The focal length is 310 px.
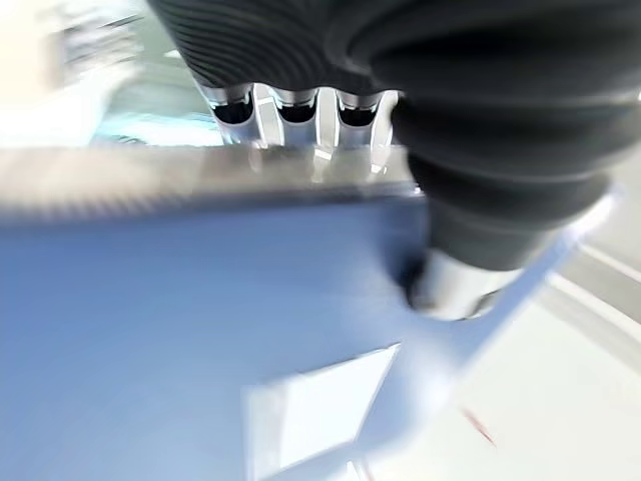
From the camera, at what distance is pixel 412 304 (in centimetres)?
10.2

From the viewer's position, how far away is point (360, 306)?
3.77 inches

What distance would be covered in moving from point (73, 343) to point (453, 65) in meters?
0.092

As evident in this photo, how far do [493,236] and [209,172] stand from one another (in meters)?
0.064

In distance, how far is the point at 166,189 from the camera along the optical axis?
0.064 m

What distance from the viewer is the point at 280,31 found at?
0.065 m

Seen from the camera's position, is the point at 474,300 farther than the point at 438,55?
Yes

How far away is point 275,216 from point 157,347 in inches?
1.79

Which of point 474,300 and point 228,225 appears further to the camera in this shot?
point 474,300

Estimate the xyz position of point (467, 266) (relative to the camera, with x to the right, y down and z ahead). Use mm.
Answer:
(34, 2, 78)

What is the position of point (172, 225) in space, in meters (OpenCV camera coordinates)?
(-0.031, -0.007, 0.063)

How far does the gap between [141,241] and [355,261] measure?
0.162ft

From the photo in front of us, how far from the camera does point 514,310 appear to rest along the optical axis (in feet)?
0.424

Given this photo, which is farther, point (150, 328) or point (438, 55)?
point (150, 328)

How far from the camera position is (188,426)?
10.2cm

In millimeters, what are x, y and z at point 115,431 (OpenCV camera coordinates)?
(-62, 50, 92)

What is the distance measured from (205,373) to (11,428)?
0.048m

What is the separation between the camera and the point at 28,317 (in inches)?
2.51

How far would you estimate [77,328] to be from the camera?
0.069 metres

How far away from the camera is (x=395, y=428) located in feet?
0.516

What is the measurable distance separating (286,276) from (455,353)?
0.090 metres
